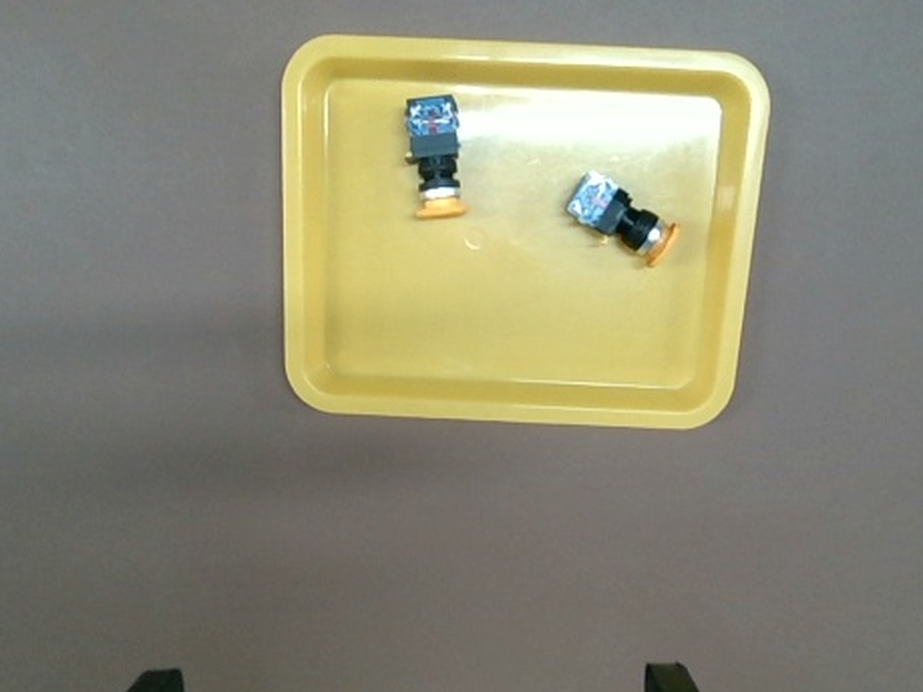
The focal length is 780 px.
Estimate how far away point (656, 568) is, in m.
0.64
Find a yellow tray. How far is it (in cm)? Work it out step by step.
Pixel: (499, 312)
Opposite edges: (284, 221), (750, 242)
Apparent size = sqrt((750 - 284)^2 + (242 - 221)^2) = 466 px
Real size: about 32.9 cm
Distance from the camera = focal length * real size / apparent size = 780 * 32.9 / 466 = 55.1 cm
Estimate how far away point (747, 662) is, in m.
0.66
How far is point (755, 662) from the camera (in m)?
0.65
